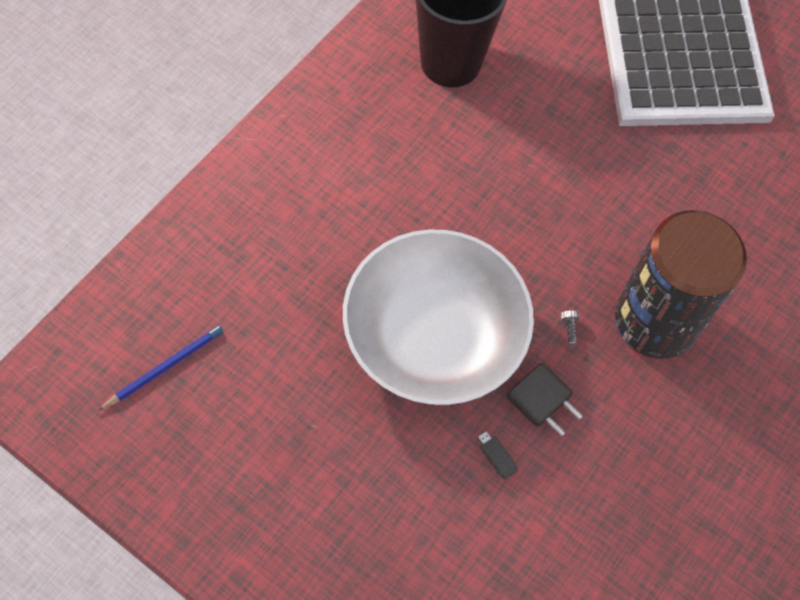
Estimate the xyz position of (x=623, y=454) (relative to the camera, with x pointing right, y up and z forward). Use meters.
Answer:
(0.165, -0.114, 0.844)

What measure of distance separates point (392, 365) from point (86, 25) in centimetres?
138.4

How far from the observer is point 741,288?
2.973ft

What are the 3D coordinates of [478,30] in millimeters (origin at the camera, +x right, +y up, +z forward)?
(61, 210, 891)

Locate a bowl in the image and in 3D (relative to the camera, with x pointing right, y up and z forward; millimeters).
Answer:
[438,317], at (30, -13, 879)

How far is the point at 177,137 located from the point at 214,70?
148 mm

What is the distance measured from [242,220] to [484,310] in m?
0.20

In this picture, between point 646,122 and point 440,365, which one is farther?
point 646,122

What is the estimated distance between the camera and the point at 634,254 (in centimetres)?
91.4

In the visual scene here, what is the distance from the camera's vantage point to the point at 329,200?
0.92 m

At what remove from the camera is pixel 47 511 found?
5.426 ft

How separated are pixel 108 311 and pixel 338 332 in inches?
6.92

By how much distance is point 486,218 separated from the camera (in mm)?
921

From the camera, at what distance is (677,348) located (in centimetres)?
85.6

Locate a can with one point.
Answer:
(679,283)

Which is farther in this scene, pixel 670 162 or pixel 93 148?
pixel 93 148

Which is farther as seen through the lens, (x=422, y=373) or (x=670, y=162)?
(x=670, y=162)

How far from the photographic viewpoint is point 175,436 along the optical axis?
0.83 meters

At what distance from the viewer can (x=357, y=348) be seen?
2.738 feet
